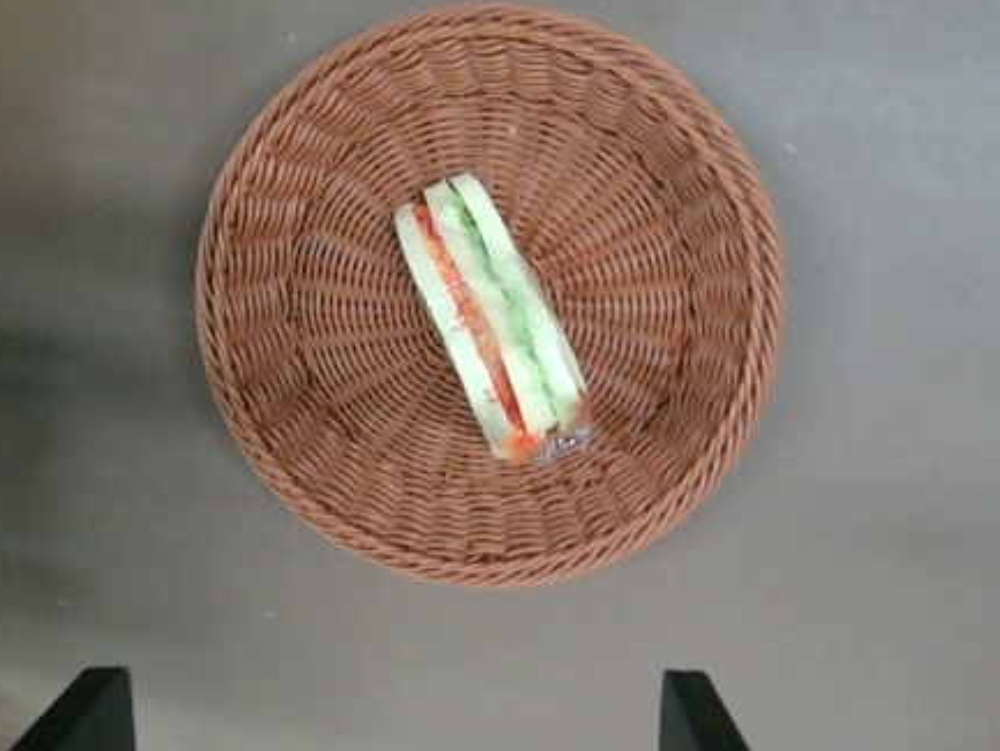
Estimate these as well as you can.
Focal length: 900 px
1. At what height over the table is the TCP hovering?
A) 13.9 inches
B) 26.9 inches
A
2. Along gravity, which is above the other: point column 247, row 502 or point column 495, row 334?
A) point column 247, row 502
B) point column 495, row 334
B
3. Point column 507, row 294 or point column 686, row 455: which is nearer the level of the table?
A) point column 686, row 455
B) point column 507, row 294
A
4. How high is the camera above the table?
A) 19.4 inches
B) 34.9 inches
A
